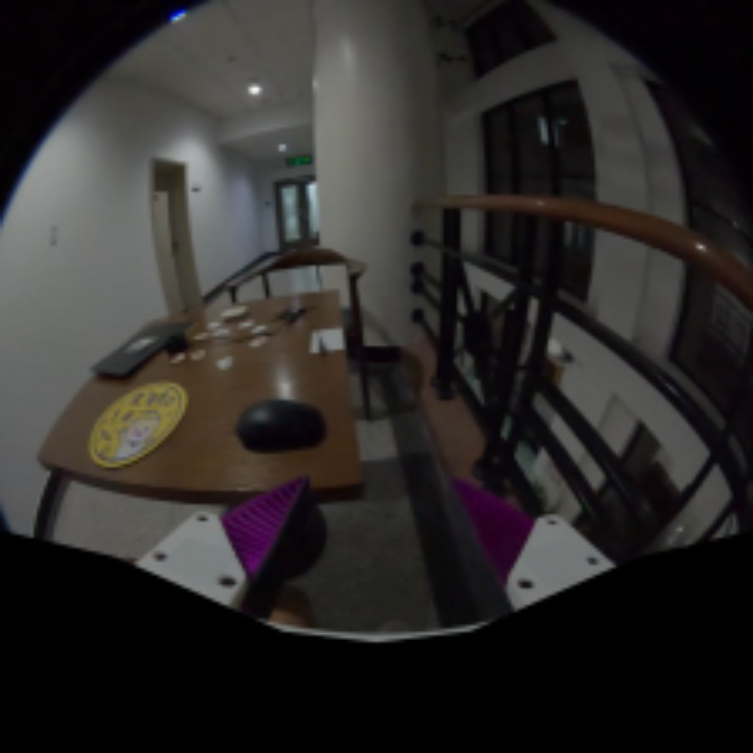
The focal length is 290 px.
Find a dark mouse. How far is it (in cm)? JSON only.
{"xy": [284, 425], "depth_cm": 32.4}
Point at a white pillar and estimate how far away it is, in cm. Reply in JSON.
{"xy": [364, 152], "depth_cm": 128.3}
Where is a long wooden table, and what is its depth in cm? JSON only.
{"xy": [203, 431], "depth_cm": 34.6}
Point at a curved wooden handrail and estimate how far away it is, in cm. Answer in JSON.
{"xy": [559, 210], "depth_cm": 36.3}
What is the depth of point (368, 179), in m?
1.37
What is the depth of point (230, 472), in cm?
29.2
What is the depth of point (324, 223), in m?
1.67
